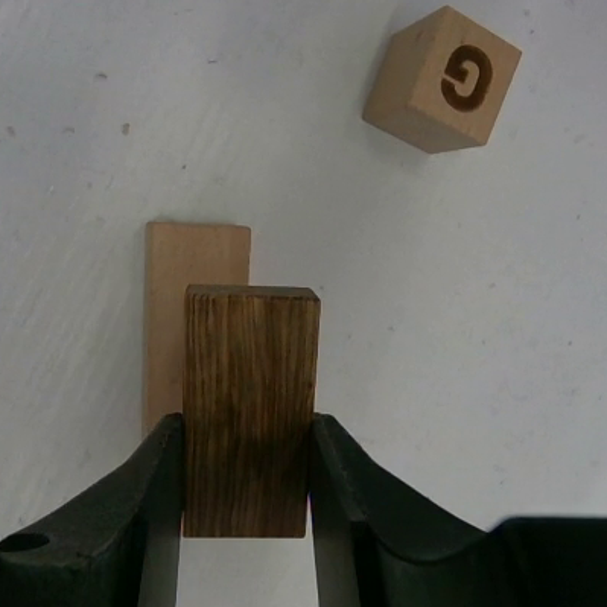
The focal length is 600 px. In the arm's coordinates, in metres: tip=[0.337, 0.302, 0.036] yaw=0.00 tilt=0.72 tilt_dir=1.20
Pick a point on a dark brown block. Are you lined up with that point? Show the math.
Dark brown block: at (253, 335)
Going straight down, the gripper lands at: (251, 413)
Offset right in the picture ≈ -0.003 m
Offset up in the picture ≈ 0.021 m
Picture right, in the arm's axes = (cos(yaw), sin(yaw)) = (cos(0.00), sin(0.00)) = (1.000, 0.000)
Picture up, in the arm's axes = (-sin(yaw), cos(yaw)) = (0.000, 1.000)
Move = offset right * picture right + offset up * picture up = -0.003 * (1.000, 0.000) + 0.021 * (0.000, 1.000) = (-0.003, 0.021) m
New position = tip + move = (0.337, 0.302) + (-0.003, 0.021) = (0.334, 0.323) m
Length of the move = sqrt((-0.003)^2 + 0.021^2) = 0.021 m
Lined up (within 0.02 m)? 0.021 >= 0.02, so no
